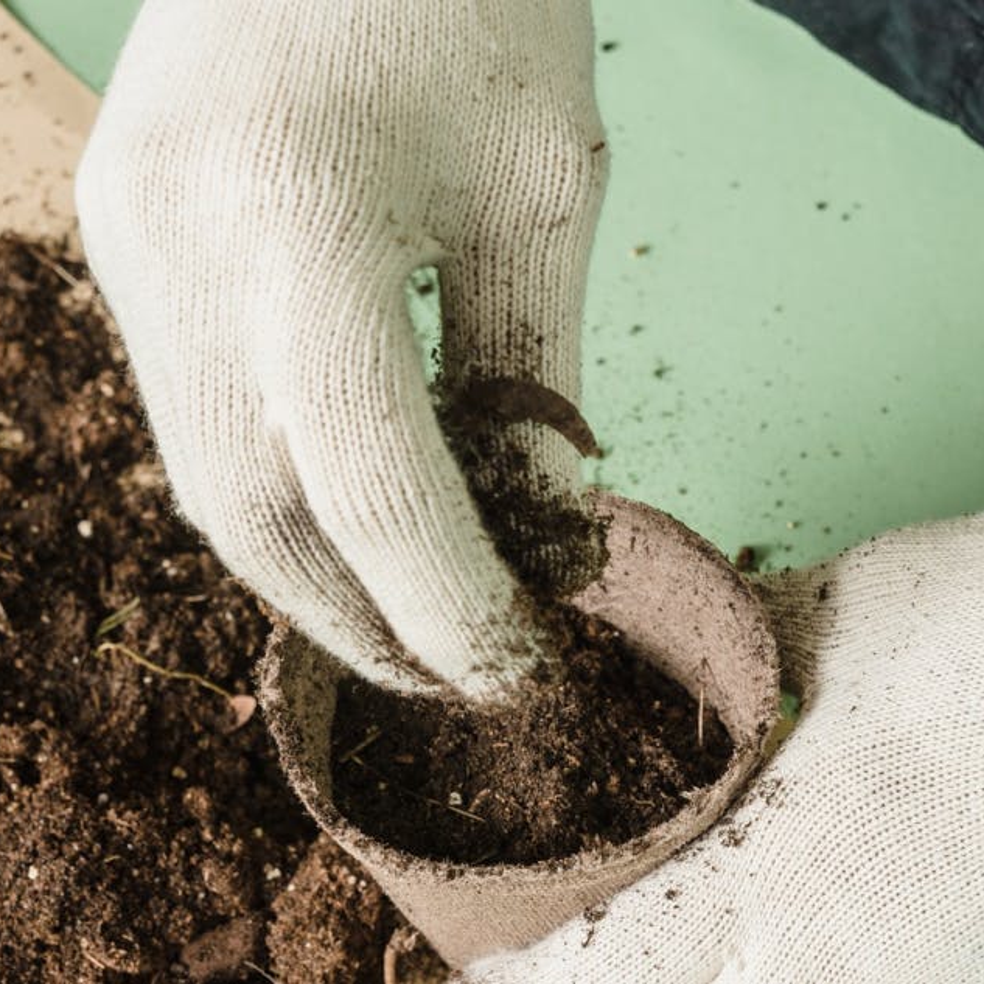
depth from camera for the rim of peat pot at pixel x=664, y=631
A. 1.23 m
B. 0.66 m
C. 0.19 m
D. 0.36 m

D. 0.36 m

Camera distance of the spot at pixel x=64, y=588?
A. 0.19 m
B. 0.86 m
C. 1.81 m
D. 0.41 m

D. 0.41 m

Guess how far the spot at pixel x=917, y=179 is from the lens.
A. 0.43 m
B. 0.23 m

A. 0.43 m

